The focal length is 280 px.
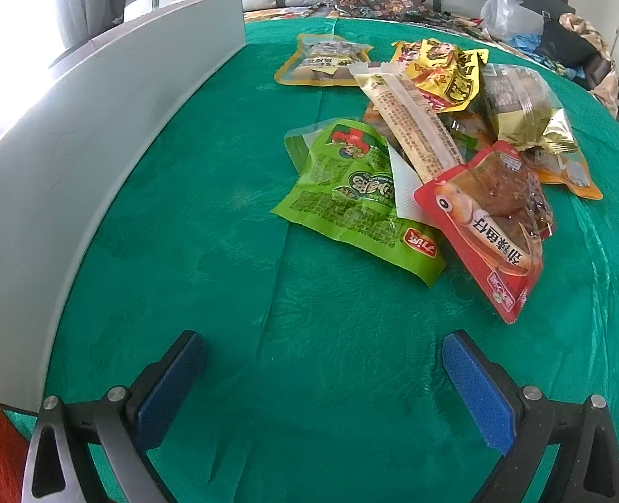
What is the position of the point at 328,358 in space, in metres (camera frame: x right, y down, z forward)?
(0.007, 0.043, 0.105)

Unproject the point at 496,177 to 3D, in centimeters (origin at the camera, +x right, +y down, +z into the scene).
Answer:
(10.6, -4.2, 12.8)

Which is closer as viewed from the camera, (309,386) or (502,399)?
(502,399)

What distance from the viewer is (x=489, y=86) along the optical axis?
0.163 m

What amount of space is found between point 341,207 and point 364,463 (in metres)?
0.115

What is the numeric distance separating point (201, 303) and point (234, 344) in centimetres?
2.5

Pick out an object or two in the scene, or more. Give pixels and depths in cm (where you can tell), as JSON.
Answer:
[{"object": "green cloth", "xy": [237, 285], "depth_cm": 12.4}, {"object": "plastic bag", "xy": [505, 6]}]

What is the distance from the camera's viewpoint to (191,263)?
0.132m

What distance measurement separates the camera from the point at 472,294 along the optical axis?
0.114 metres

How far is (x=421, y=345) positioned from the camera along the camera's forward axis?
0.105 meters

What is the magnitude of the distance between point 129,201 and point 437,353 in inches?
7.87

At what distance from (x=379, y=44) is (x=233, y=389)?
41.3 centimetres

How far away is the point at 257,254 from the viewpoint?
132 mm

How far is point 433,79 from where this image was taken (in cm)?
15.5

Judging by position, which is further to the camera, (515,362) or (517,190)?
(517,190)

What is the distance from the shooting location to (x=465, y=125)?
0.512ft

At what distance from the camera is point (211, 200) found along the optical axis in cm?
15.2

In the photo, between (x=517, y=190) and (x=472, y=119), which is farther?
(x=472, y=119)
